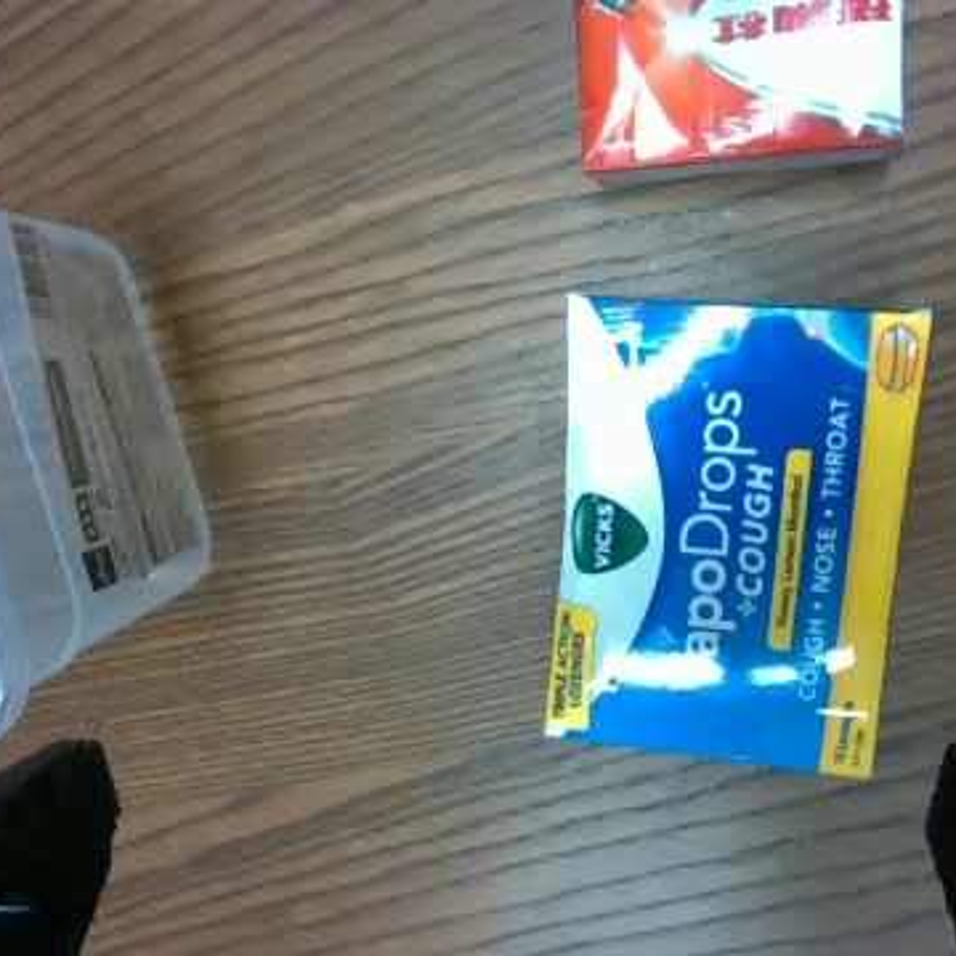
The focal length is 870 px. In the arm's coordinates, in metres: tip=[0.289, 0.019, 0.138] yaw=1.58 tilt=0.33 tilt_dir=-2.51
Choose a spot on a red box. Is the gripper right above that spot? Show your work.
Red box: at (734, 83)
Where the gripper would land: (607, 543)
Gap right in the picture ≈ 0.026 m
Gap up in the picture ≈ 0.106 m
Picture right, in the arm's axes = (cos(yaw), sin(yaw)) = (cos(1.58), sin(1.58)) = (-0.009, 1.000)
Picture up, in the arm's axes = (-sin(yaw), cos(yaw)) = (-1.000, -0.009)
Move = gap right × picture right + gap up × picture up = 0.026 × (-0.009, 1.000) + 0.106 × (-1.000, -0.009) = (-0.106, 0.025) m
New position = tip + move = (0.289, 0.019) + (-0.106, 0.025) = (0.183, 0.044) m
Distance to move = √((-0.106)² + 0.025²) = 0.109 m
Lined up (within 0.02 m)? 0.109 ≥ 0.02, so no
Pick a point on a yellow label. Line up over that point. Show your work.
Yellow label: at (574, 625)
Where the gripper would land: (607, 543)
Gap right in the picture ≈ -0.008 m
Gap up in the picture ≈ -0.021 m
Picture right, in the arm's axes = (cos(yaw), sin(yaw)) = (cos(1.58), sin(1.58)) = (-0.009, 1.000)
Picture up, in the arm's axes = (-sin(yaw), cos(yaw)) = (-1.000, -0.009)
Move = gap right × picture right + gap up × picture up = -0.008 × (-0.009, 1.000) + (-0.021) × (-1.000, -0.009) = (0.021, -0.008) m
New position = tip + move = (0.289, 0.019) + (0.021, -0.008) = (0.310, 0.011) m
Distance to move = √(0.021² + (-0.008)²) = 0.022 m
Lined up before the move (within 0.02 m)? 0.022 ≥ 0.02, so no
